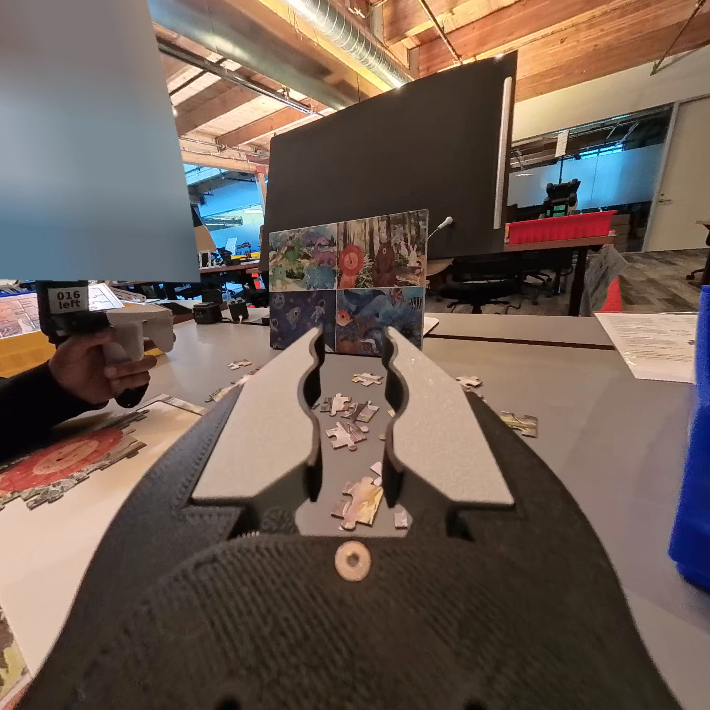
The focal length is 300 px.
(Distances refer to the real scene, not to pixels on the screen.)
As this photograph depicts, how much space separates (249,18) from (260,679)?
4015 millimetres

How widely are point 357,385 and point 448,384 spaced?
1.017 ft

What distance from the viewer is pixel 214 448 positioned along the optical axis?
0.242 feet

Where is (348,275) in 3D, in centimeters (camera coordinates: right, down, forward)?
(-1.1, -13.3, 49.8)

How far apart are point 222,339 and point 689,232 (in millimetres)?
7444

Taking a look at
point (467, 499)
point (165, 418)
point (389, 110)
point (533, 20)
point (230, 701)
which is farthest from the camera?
point (533, 20)

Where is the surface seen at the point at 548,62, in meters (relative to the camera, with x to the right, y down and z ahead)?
(2.967, -4.477, 4.556)

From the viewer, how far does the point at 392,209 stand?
49.0cm

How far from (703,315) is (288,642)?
320 mm

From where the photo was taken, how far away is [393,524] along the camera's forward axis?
20.3 centimetres

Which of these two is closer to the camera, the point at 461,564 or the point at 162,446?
the point at 461,564

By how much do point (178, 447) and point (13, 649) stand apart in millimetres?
209

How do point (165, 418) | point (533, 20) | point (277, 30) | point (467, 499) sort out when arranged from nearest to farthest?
point (467, 499)
point (165, 418)
point (277, 30)
point (533, 20)

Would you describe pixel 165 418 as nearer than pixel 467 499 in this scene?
No

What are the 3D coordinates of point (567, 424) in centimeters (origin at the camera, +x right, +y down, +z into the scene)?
(19.9, 6.5, 27.9)

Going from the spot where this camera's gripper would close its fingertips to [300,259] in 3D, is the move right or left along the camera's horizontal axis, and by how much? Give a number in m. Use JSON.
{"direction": "left", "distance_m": 0.099}

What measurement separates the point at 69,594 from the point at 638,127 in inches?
305.26

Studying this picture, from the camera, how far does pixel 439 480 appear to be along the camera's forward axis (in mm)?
67

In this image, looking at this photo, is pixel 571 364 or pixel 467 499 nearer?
pixel 467 499

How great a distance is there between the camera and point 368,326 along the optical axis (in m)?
0.489

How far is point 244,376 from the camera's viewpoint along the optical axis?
475 millimetres

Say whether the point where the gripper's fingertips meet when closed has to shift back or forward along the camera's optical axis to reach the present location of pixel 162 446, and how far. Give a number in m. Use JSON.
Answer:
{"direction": "forward", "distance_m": 0.165}

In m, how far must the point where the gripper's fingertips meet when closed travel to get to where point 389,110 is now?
0.514

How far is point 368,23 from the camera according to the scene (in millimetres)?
3500

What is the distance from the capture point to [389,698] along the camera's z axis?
37mm

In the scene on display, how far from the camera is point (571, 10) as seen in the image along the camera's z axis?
360.1 centimetres

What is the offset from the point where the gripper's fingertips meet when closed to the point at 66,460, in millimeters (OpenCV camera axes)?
(-302, 125, 159)
